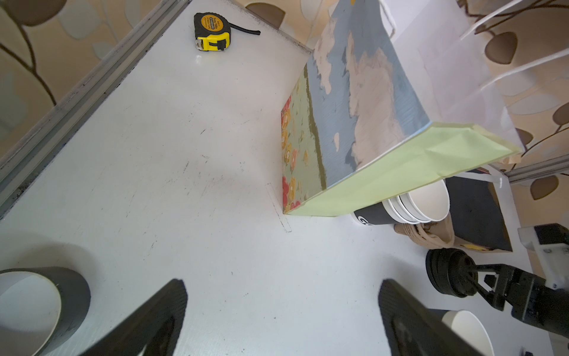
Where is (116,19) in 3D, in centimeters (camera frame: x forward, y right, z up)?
(35.8, -30.2, 26.8)

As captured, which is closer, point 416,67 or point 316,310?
point 416,67

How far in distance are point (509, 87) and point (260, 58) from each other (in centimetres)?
63.2

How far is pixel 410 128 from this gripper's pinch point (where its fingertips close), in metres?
0.122

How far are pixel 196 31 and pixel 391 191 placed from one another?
0.424 meters

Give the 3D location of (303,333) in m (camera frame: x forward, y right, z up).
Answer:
(0.300, 0.030, -0.220)

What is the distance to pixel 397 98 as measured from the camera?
13.8 cm

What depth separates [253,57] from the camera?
443 mm

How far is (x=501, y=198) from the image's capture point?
62.6 centimetres

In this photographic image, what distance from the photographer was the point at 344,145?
20.1 centimetres

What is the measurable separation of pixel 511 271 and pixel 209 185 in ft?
1.667

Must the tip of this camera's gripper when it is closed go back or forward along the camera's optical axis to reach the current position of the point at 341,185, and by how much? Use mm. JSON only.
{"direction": "forward", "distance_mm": 117}

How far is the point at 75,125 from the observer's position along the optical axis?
0.951 ft

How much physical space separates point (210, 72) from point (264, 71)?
116mm

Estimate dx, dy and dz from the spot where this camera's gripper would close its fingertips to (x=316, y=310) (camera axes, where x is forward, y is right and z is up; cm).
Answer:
(22.3, 5.3, -14.8)

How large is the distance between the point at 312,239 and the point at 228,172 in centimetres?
18.3

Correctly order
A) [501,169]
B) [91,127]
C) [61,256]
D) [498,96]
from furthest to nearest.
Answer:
[501,169], [91,127], [61,256], [498,96]

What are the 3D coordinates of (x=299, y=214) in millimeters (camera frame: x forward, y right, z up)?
(356, 28, -63)

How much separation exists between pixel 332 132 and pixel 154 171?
10.33 inches

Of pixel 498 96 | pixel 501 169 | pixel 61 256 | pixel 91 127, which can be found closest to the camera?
pixel 498 96

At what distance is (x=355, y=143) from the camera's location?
186 mm

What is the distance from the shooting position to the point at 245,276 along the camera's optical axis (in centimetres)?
29.7

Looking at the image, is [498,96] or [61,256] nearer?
[498,96]

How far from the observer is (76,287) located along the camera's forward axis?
8.41 inches

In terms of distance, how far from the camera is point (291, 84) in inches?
18.11

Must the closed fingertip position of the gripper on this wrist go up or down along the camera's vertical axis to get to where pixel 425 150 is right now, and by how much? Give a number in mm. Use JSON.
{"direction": "up", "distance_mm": 72}

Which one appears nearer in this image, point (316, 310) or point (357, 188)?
point (357, 188)
